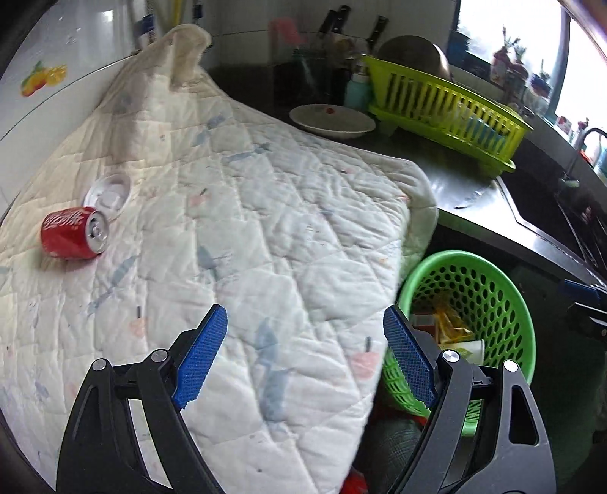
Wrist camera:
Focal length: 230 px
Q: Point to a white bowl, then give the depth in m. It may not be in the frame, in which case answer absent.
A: (332, 121), 0.490 m
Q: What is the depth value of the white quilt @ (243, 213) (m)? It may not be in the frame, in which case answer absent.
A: 0.274 m
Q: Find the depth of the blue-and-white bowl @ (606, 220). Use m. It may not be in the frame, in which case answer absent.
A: absent
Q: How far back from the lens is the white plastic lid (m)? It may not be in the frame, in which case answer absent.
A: 0.265 m
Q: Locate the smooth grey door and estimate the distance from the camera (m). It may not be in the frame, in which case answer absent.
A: absent
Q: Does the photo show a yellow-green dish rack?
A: yes
